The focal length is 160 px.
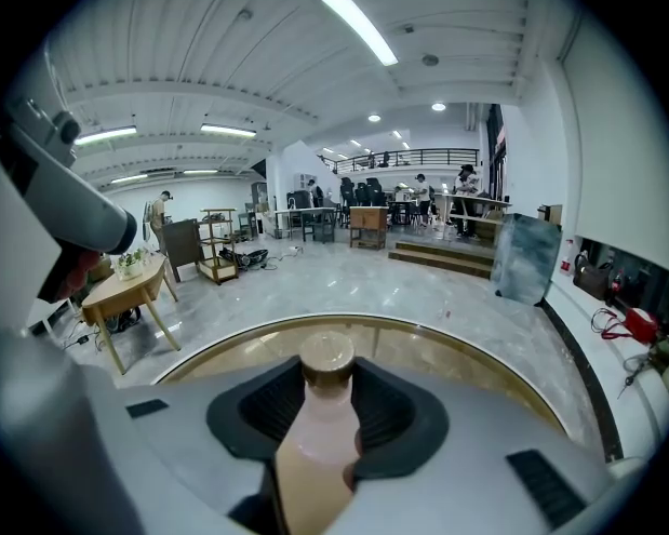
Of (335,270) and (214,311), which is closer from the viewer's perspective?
(214,311)

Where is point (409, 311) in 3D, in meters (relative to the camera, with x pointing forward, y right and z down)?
(1.064, 0.523, 0.306)

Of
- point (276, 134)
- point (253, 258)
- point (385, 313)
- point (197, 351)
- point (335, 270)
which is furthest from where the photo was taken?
point (276, 134)

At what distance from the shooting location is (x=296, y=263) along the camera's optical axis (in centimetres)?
218.0

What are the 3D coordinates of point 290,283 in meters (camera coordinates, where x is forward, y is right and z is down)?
(1.551, -0.431, 0.157)

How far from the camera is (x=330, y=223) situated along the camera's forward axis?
3514 mm

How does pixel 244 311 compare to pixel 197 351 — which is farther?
pixel 244 311

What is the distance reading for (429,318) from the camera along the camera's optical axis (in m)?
0.975

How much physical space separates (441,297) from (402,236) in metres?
1.746

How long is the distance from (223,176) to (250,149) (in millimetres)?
1673

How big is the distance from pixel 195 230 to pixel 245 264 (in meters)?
0.797

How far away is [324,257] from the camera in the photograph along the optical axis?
93.73 inches

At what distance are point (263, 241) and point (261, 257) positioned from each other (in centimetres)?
198.8

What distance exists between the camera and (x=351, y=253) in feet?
8.577

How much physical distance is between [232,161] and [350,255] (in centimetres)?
513.3

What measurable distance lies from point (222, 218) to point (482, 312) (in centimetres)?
251.8

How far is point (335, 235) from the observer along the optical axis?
3.601 m

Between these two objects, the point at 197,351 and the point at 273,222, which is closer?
the point at 197,351

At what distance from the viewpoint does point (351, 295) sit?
130.3cm

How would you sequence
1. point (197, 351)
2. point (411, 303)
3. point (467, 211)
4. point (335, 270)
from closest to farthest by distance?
point (197, 351)
point (411, 303)
point (335, 270)
point (467, 211)

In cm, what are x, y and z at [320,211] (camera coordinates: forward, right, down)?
(333.0, -29.1, -117.8)

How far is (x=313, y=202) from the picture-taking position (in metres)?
4.388

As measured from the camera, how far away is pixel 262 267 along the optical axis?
203.3 centimetres
